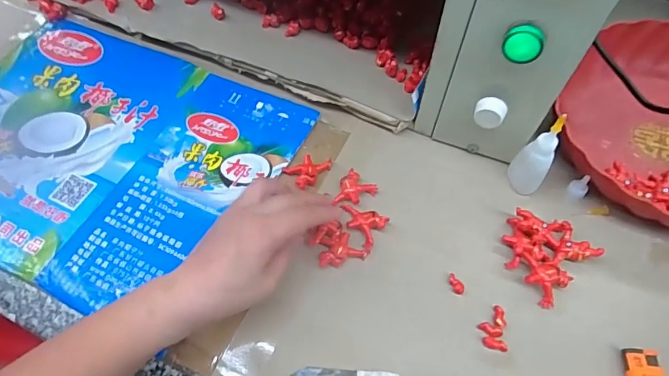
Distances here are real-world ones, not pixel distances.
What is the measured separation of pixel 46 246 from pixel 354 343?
29.8 centimetres

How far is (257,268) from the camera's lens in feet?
0.989

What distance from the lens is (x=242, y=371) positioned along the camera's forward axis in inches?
13.11

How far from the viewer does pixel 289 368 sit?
33.5 cm

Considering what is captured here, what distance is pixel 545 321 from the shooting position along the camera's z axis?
14.30 inches

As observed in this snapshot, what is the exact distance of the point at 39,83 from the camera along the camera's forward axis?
0.499 metres

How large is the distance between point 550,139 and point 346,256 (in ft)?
0.663

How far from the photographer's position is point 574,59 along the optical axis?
0.333m

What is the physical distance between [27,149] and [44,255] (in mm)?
135

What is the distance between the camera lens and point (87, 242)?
0.385 m

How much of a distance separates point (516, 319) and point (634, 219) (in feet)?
0.501

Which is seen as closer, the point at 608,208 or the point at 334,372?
the point at 334,372

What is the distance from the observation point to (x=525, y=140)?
0.413 metres

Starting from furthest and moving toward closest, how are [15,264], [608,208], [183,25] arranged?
[183,25], [608,208], [15,264]

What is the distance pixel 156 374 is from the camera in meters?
0.336

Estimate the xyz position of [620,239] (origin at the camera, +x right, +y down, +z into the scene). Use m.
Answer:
(0.259, 0.048, 0.405)

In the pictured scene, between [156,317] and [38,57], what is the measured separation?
1.416 feet

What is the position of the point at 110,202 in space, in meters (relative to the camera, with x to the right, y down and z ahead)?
(-0.222, 0.014, 0.409)

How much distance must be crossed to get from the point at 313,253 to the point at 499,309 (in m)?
0.162

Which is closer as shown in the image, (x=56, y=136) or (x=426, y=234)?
(x=426, y=234)

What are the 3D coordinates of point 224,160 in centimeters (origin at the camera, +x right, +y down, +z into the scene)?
(-11.6, -2.8, 44.1)

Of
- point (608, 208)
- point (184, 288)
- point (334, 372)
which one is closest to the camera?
point (184, 288)
